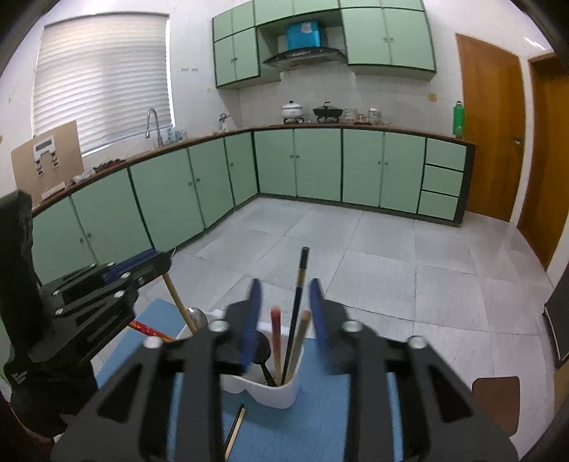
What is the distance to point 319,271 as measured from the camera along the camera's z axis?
1.269 m

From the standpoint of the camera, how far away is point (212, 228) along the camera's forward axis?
1840 millimetres

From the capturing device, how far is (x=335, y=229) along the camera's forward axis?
5.456ft

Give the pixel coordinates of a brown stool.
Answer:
[496, 398]

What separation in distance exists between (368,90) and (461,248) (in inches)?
67.38

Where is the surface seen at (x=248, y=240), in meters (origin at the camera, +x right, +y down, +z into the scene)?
(-0.275, 0.056, 1.621)

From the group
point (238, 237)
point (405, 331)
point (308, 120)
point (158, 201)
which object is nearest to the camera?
point (405, 331)

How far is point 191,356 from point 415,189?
1.949m

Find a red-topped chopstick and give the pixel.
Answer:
[275,338]

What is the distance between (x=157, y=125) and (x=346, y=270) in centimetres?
184.5

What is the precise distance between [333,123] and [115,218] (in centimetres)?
183.4

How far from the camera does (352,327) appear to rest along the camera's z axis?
0.251ft

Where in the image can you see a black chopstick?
(297, 302)

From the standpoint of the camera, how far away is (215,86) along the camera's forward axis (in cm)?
202.3

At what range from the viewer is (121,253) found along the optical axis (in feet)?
3.644

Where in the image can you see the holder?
(270, 394)

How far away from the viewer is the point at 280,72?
2019mm

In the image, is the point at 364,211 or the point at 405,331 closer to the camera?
the point at 405,331

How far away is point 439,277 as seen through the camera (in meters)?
1.077

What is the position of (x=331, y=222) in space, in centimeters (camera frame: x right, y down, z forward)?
(37.8, -9.0, 177.0)

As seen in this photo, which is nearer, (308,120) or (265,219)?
(265,219)

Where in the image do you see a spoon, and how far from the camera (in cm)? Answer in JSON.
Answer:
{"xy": [197, 316], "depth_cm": 25.7}
